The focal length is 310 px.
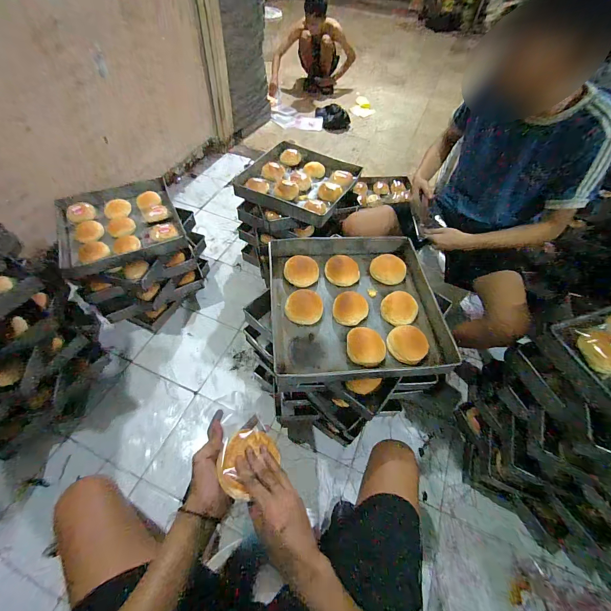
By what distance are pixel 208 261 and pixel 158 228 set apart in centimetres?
38.8

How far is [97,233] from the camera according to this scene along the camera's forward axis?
4.055 feet

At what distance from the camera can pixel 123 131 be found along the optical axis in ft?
5.313

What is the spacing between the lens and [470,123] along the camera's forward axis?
3.333 feet

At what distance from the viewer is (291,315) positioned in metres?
0.779

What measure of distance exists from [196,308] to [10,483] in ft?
2.811

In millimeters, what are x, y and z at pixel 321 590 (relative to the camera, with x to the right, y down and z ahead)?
(20, 365, 391)

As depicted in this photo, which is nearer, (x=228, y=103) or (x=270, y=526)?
(x=270, y=526)

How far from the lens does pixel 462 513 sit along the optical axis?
102.5cm

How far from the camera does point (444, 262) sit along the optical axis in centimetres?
115.8

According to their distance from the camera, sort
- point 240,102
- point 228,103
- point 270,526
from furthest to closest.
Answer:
1. point 240,102
2. point 228,103
3. point 270,526

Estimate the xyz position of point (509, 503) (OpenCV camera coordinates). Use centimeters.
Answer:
(68.7, 66.7, 103.1)

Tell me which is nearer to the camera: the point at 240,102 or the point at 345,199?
the point at 345,199

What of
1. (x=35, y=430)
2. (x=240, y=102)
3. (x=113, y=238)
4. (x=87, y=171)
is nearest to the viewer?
(x=35, y=430)

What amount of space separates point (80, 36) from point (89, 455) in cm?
167.2

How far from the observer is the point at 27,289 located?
948mm

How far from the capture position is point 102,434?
3.678 feet

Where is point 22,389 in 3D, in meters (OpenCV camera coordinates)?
(-0.899, 0.266, 0.969)

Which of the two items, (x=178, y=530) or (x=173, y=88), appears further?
(x=173, y=88)

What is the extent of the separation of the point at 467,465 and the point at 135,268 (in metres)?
1.439

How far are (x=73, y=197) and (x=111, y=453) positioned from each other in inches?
47.52

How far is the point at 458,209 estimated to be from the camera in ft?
3.733

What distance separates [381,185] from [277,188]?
104.0cm
